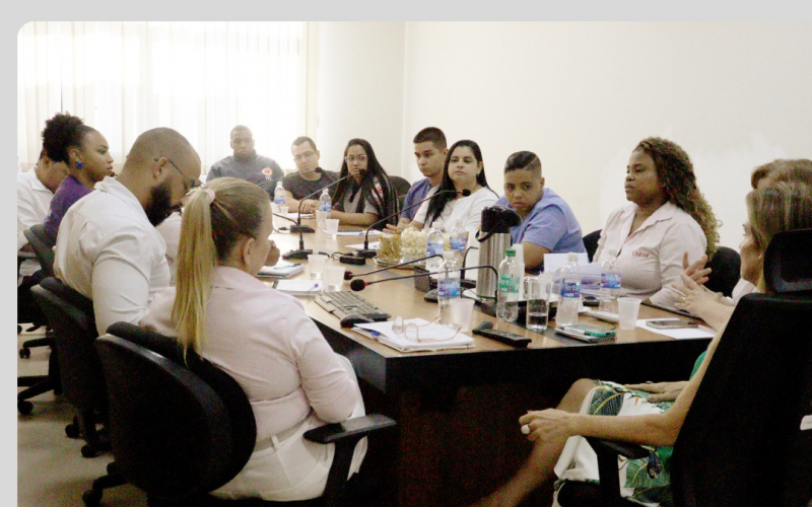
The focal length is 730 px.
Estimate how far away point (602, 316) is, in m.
2.21
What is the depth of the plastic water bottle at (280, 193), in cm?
543.4
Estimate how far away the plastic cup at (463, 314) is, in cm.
203.5
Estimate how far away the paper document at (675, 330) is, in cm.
207.8
